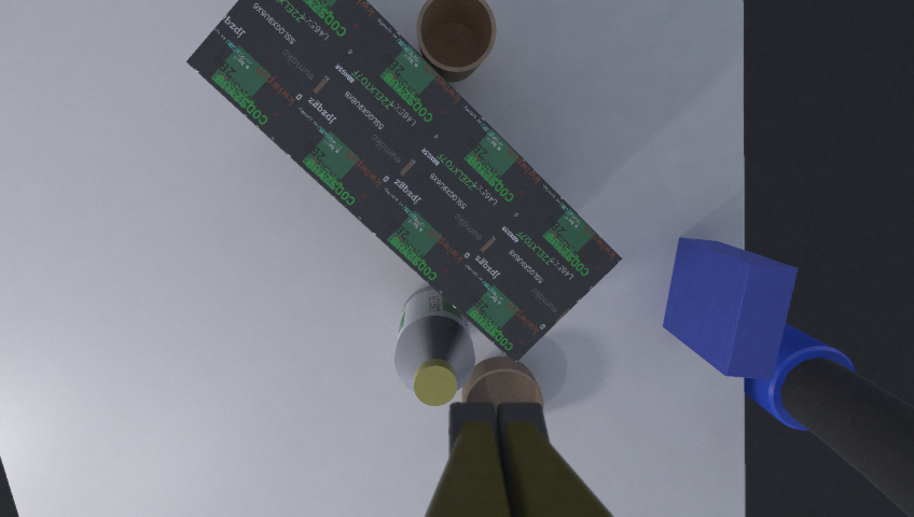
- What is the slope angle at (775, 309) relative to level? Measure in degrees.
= 0
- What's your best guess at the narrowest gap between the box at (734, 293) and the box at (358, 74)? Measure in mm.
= 123
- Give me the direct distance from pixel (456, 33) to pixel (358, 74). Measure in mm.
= 201
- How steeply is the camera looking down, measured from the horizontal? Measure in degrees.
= 78
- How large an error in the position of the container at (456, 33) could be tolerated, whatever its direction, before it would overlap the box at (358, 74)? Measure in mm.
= 11
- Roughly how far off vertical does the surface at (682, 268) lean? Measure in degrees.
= 0
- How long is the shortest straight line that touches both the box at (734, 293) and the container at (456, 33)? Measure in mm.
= 245
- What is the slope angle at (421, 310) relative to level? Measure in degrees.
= 90
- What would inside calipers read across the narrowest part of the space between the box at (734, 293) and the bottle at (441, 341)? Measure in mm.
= 194
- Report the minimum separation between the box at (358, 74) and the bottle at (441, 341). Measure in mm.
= 25
